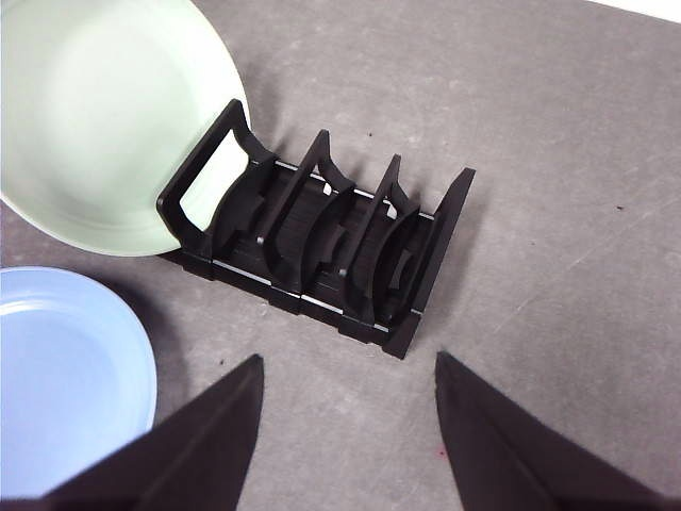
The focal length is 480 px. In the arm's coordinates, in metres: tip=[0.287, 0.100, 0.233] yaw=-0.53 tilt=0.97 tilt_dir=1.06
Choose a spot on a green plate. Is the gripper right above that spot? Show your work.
Green plate: at (101, 118)
Spot straight below the gripper: (353, 494)
Offset right in the image: about -0.173 m
Offset up in the image: about 0.215 m
Image right, in the arm's axes = (cos(yaw), sin(yaw)) = (cos(-0.53), sin(-0.53)) = (0.863, -0.506)
Image up, in the arm's axes = (-sin(yaw), cos(yaw)) = (0.506, 0.863)
Move = offset right * image right + offset up * image up = -0.173 * (0.863, -0.506) + 0.215 * (0.506, 0.863) = (-0.041, 0.273) m
Target = tip + move = (0.287, 0.100) + (-0.041, 0.273) = (0.246, 0.373) m
Distance to move = sqrt((-0.041)^2 + 0.273^2) = 0.276 m
Lined up (within 0.02 m)? 0.276 >= 0.02, so no
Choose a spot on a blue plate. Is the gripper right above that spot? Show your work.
Blue plate: at (64, 367)
Spot straight below the gripper: (353, 494)
Offset right in the image: about -0.189 m
Offset up in the image: about 0.069 m
Image right, in the arm's axes = (cos(yaw), sin(yaw)) = (cos(-0.53), sin(-0.53)) = (0.863, -0.506)
Image up, in the arm's axes = (-sin(yaw), cos(yaw)) = (0.506, 0.863)
Move = offset right * image right + offset up * image up = -0.189 * (0.863, -0.506) + 0.069 * (0.506, 0.863) = (-0.128, 0.155) m
Target = tip + move = (0.287, 0.100) + (-0.128, 0.155) = (0.159, 0.255) m
Distance to move = sqrt((-0.128)^2 + 0.155^2) = 0.201 m
Lined up (within 0.02 m)? 0.201 >= 0.02, so no
